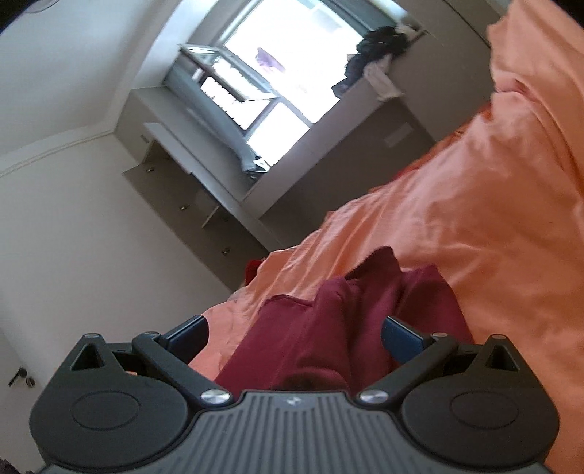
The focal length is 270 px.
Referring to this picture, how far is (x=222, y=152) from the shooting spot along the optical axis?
2.31 metres

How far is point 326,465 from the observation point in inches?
1.65

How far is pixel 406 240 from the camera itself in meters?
0.32

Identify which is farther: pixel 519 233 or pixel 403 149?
pixel 403 149

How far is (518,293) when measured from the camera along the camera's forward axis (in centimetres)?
15.5

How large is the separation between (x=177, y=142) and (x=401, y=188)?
6.698 feet

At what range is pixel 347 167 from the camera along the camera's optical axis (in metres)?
2.21

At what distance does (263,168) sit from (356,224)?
1.84 m

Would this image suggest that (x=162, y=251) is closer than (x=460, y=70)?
No

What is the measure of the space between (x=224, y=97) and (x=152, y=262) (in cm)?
176.9

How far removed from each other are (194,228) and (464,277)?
245.7 cm

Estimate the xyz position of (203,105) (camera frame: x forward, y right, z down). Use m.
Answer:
(2.215, -0.893, -1.456)

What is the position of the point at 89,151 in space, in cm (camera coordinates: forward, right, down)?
(191.3, -198.7, -101.5)

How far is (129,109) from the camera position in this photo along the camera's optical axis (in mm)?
2005

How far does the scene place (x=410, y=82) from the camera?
127.3 cm

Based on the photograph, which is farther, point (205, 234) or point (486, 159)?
point (205, 234)

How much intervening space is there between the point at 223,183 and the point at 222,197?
0.18m

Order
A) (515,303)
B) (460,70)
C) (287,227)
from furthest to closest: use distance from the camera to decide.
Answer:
(287,227), (460,70), (515,303)

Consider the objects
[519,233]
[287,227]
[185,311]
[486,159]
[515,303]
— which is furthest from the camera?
[287,227]

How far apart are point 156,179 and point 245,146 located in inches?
36.91

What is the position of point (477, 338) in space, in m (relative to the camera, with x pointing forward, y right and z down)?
(0.160, 0.131, 0.059)

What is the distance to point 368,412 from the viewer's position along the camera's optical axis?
0.05 metres

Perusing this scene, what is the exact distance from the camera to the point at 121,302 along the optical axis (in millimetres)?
1640
